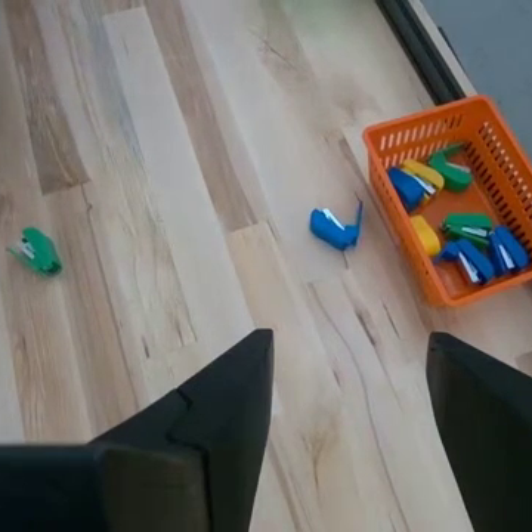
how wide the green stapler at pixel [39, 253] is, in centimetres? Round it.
3 cm.

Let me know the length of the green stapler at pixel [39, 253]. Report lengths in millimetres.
39 mm.

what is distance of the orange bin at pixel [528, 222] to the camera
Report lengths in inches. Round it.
15 in.

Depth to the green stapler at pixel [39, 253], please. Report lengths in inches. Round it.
14 in.

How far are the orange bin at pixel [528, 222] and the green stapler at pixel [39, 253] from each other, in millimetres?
379 mm.

